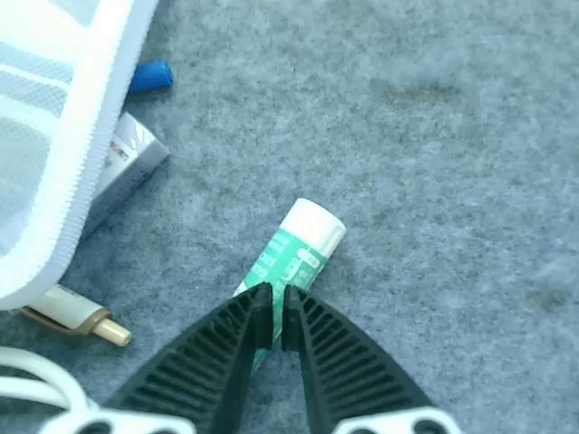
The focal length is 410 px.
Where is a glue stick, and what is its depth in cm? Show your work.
Position in the image: (303, 245)
Edge pixels: (263, 249), (312, 282)
Apparent size = √((312 − 263)² + (282 − 249)²) = 59 px
Physical size ≈ 1.9 cm
Depth = focal length × physical size / apparent size = 410 × 1.9 / 59 = 13.2 cm
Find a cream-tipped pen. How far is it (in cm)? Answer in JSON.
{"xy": [77, 320], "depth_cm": 13.2}
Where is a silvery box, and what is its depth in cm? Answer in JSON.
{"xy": [128, 163], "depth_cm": 13.9}
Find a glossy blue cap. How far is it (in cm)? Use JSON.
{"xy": [149, 76], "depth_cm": 15.2}
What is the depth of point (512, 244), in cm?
14.2
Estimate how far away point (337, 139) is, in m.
0.153
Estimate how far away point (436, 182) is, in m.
0.148
